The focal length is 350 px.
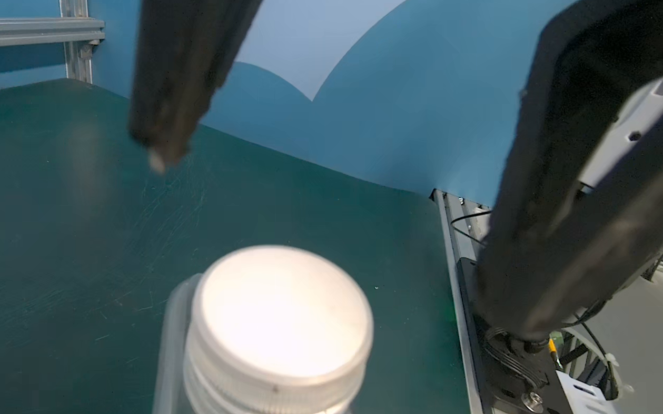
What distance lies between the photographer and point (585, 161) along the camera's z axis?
9.6 centimetres

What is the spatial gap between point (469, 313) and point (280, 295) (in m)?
0.328

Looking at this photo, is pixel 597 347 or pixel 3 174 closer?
pixel 3 174

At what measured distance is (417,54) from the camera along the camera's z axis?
0.529 metres

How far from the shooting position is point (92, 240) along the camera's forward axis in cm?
27.9

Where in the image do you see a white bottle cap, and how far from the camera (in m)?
(281,322), 0.071 m

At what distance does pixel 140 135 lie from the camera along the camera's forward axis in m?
0.072

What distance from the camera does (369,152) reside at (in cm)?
59.5

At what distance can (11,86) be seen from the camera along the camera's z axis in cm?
48.8

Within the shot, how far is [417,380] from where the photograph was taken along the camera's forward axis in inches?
11.24

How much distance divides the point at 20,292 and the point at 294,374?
266 mm

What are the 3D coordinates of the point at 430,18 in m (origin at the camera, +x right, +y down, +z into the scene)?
(0.122, -0.229, 0.509)

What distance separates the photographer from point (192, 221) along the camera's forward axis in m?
0.346

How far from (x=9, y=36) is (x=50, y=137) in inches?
7.36

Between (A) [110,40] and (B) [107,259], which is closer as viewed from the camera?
(B) [107,259]

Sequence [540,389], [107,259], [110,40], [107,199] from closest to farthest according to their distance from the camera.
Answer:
1. [107,259]
2. [540,389]
3. [107,199]
4. [110,40]

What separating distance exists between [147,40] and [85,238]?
0.941ft

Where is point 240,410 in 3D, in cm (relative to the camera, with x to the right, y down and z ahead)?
(-1.8, 3.8, 6.6)
